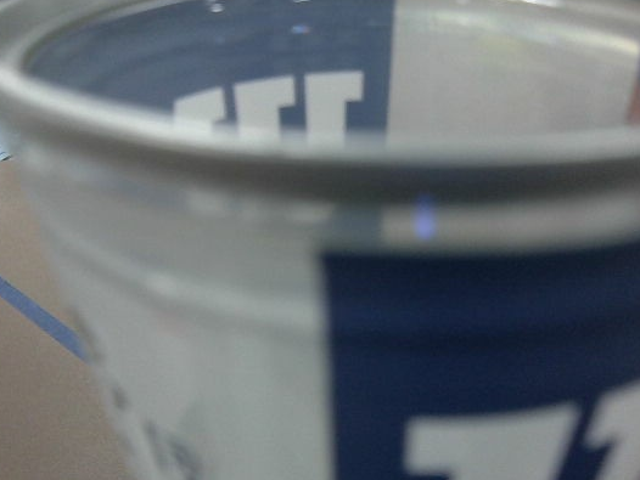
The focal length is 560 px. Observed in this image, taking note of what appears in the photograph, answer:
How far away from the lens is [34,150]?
0.15m

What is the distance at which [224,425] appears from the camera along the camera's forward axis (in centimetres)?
11.4

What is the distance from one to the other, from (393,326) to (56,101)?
10.0 cm

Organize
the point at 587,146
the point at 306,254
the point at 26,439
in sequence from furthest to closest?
the point at 26,439 → the point at 587,146 → the point at 306,254

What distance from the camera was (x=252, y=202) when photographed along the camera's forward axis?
104mm

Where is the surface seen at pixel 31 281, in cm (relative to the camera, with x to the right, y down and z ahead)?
(-18.8, 2.7, 36.3)

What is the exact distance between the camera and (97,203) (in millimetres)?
126

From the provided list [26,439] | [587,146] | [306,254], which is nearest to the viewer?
[306,254]

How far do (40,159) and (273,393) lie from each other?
0.09 metres

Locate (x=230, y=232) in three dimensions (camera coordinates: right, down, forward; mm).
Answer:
(-17, -1, 106)

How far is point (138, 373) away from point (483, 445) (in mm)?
79

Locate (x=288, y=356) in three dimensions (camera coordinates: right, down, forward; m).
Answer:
(-0.006, 0.022, 0.104)

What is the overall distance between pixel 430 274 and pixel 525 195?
2.8 centimetres

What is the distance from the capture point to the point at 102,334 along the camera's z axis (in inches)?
5.58

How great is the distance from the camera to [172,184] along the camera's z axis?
11.1 centimetres

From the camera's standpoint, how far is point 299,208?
0.336 feet

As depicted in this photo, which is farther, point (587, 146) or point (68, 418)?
point (68, 418)

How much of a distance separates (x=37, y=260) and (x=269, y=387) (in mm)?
332

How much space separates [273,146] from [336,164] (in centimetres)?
1.2

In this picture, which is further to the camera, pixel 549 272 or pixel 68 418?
pixel 68 418

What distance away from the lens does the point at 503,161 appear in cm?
10.8

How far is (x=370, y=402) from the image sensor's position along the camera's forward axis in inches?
4.11

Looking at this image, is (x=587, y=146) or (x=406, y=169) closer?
(x=406, y=169)
